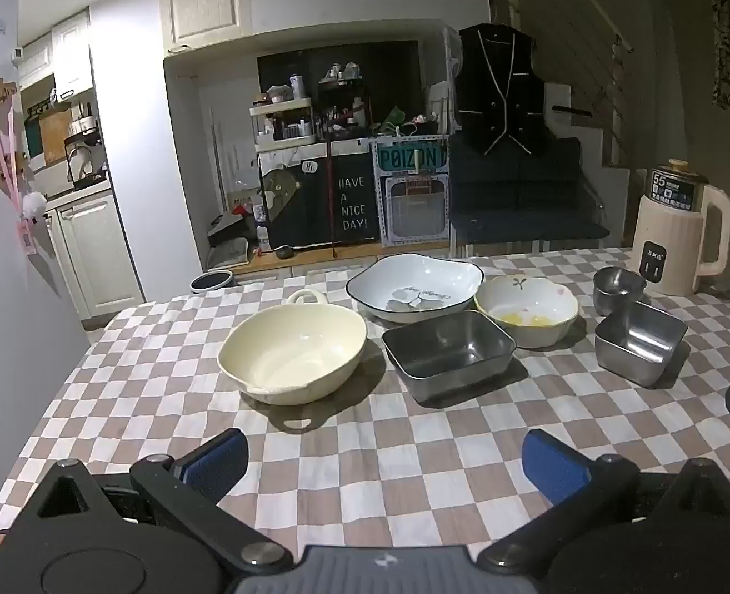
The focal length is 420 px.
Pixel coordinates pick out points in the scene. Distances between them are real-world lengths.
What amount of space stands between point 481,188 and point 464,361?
1834 millimetres

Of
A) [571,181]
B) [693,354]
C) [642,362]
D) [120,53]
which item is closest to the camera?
[642,362]

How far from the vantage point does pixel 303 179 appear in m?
2.205

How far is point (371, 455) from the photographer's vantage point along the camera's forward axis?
37.6cm

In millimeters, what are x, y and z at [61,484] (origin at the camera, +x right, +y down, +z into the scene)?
(-77, 44, 75)

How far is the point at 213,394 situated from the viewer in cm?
48.6

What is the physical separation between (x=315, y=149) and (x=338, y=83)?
389 mm

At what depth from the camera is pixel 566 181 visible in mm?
2126

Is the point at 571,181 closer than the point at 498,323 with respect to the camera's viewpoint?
No

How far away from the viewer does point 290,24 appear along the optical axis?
5.635 ft

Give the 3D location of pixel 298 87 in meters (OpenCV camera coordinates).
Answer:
(-0.369, -1.136, 2.023)

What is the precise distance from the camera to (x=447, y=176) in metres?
2.155

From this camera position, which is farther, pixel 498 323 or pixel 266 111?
pixel 266 111

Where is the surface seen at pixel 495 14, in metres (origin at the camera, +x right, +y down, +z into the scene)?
(0.665, -1.532, 1.757)

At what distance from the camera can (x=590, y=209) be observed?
2.233 meters

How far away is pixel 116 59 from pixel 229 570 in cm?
248.8

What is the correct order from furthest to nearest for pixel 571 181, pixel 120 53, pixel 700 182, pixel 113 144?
pixel 571 181 > pixel 113 144 > pixel 120 53 > pixel 700 182

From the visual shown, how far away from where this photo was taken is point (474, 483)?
33.2 cm

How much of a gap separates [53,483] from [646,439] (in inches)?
18.29

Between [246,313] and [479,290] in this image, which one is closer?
[479,290]

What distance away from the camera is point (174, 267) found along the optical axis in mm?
2270

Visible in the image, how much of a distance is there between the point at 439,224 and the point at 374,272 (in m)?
1.700

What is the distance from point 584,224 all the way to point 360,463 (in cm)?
209.0
